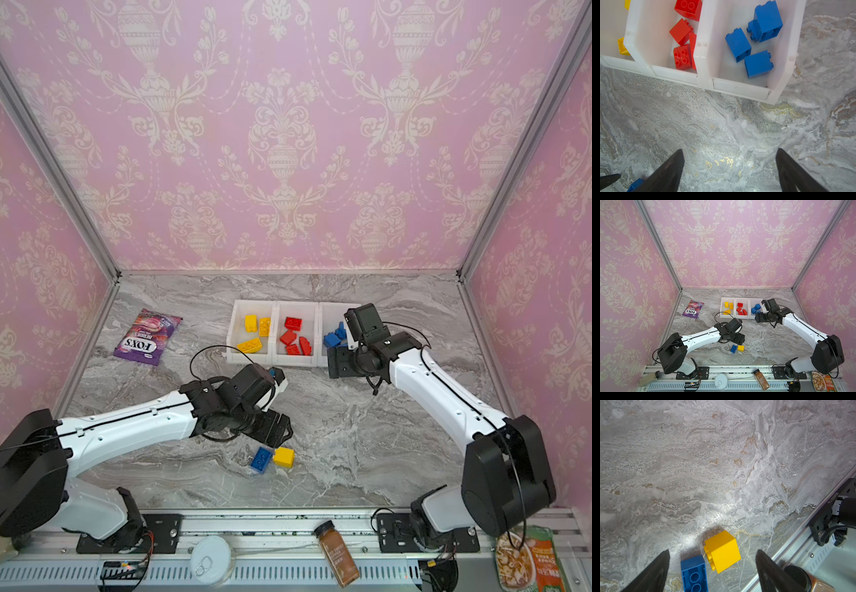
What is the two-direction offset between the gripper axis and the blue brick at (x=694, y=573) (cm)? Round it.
2 centimetres left and 6 centimetres down
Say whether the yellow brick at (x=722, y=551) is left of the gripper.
no
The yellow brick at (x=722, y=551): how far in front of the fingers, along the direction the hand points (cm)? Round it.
4 centimetres
